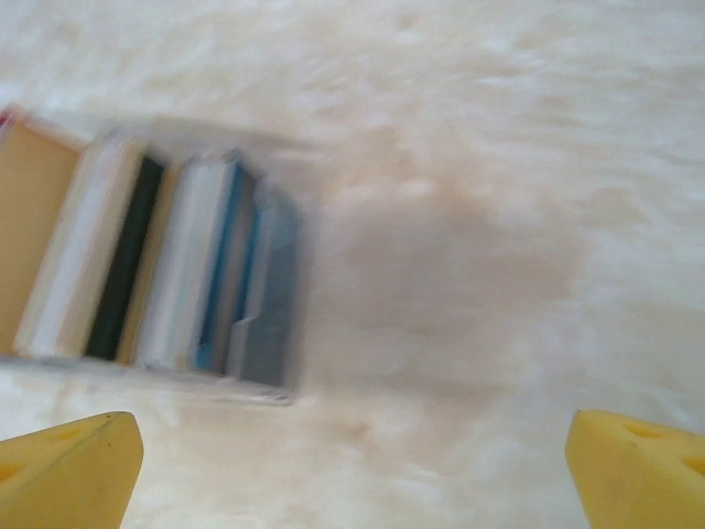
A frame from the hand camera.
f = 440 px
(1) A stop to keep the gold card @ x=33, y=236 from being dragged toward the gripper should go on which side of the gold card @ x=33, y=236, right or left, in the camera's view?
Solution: right
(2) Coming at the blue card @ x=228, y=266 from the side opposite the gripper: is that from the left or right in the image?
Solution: left
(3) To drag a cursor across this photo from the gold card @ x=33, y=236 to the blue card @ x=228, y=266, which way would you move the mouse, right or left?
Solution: right
